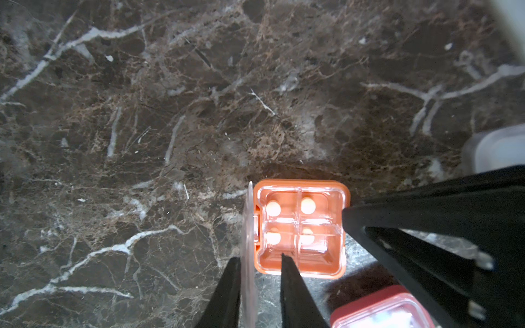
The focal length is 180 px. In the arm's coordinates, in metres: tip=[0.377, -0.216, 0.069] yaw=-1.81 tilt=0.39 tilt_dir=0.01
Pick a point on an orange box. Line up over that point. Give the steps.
Orange box: at (298, 228)
Going straight down, the gripper lands at: (266, 229)
Offset right in the picture: about 0.024 m
Offset up in the picture: about 0.002 m
Picture right, in the arm's axes = (cos(yaw), sin(yaw)) = (cos(-1.81), sin(-1.81)) = (-0.237, -0.972)
Picture up, in the arm's axes = (-sin(yaw), cos(yaw)) = (0.972, -0.237)
Move = offset right * picture right + offset up * picture up = 0.024 * (-0.237, -0.972) + 0.002 * (0.972, -0.237) = (-0.004, -0.024) m
Goal = tip + move = (0.377, -0.216) + (-0.004, -0.024) = (0.373, -0.240) m
Distance to move = sqrt((-0.004)^2 + (-0.024)^2) = 0.024 m
Lined up before the move (within 0.02 m)? 0.024 >= 0.02, so no
